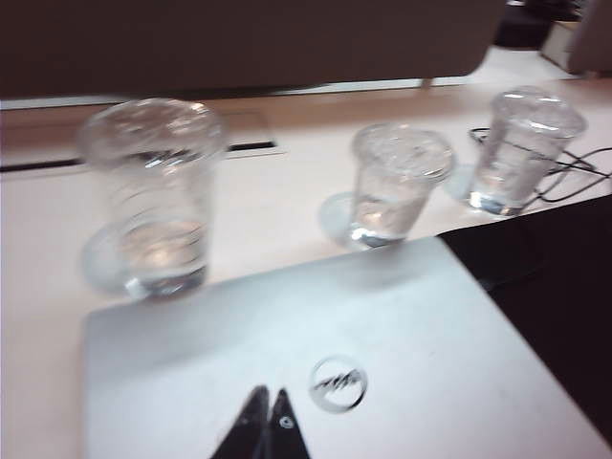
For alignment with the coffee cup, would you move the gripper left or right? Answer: Right.
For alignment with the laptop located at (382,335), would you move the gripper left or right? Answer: Right.
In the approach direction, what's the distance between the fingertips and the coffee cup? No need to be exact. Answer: 0.28 meters.
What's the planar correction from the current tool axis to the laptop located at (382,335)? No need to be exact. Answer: Right: 0.06 meters, down: 0.16 meters.
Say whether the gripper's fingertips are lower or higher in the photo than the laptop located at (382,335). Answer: Lower.
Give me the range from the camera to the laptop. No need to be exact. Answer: 0.35 meters.
